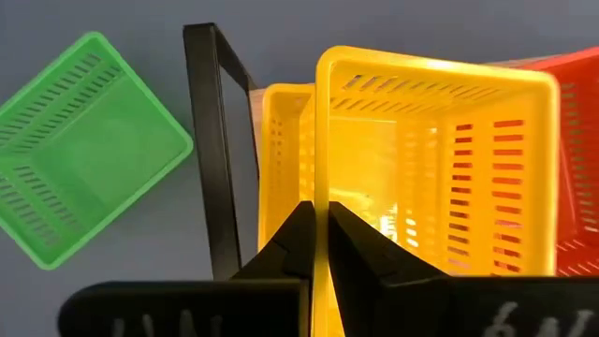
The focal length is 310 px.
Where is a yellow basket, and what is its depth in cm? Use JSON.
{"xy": [435, 149], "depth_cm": 17.0}
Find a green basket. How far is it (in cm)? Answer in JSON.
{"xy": [94, 140], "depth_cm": 27.6}
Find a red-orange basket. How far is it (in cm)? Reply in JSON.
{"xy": [573, 68], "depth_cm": 20.1}
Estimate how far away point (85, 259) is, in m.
0.283
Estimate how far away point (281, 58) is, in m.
0.276
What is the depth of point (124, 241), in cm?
28.3
